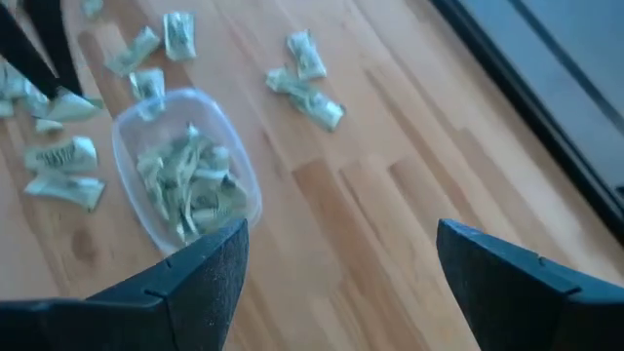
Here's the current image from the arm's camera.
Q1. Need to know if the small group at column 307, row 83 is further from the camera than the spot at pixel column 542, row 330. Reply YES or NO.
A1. YES.

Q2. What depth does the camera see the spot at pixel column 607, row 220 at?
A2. 34.2 cm.

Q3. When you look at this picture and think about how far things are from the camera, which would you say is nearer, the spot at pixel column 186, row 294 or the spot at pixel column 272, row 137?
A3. That would be the spot at pixel column 186, row 294.

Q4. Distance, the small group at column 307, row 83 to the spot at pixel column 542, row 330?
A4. Just about 32.6 cm.

